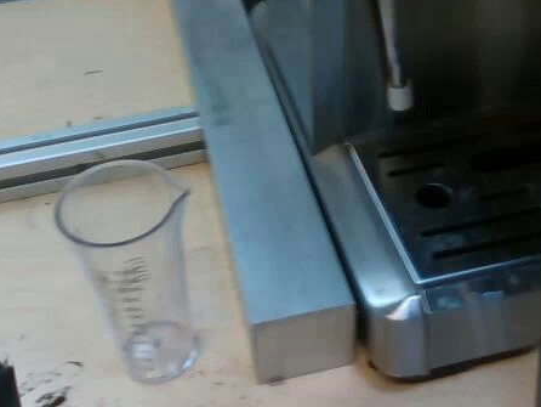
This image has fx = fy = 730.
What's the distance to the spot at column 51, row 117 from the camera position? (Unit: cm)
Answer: Maybe 56.4 cm.
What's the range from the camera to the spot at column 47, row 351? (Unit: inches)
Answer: Somewhere near 15.7 in.
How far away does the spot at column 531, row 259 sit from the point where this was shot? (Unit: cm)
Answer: Somewhere near 35.5 cm.
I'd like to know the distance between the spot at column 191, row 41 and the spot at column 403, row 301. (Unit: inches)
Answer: 11.1 in
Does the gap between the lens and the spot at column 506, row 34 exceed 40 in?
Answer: Nope
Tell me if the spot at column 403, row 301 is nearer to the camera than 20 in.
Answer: Yep
